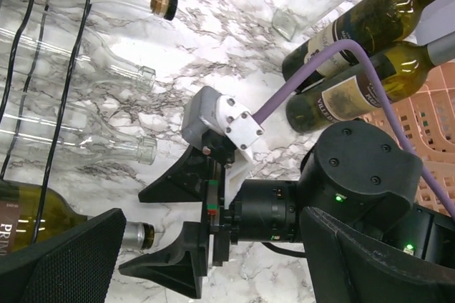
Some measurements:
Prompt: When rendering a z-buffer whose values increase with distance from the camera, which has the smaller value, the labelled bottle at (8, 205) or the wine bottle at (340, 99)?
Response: The labelled bottle.

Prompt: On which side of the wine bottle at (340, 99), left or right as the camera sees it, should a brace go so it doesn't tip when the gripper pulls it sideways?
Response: Left.

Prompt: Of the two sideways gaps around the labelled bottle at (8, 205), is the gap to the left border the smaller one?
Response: Yes.

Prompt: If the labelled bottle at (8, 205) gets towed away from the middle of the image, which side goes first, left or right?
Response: Left.

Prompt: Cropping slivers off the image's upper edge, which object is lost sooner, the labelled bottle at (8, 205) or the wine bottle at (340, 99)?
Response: The wine bottle.

